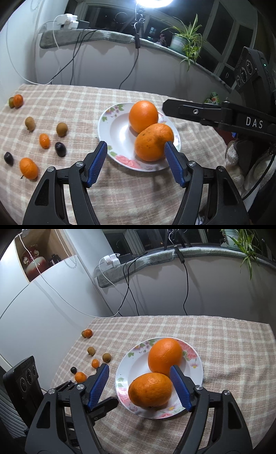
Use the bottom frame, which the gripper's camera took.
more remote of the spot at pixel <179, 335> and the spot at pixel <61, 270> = spot at pixel <61, 270>
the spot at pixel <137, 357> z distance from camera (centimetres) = 25.0
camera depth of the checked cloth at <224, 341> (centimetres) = 20.0
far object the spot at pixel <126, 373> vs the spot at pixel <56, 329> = spot at pixel <56, 329>
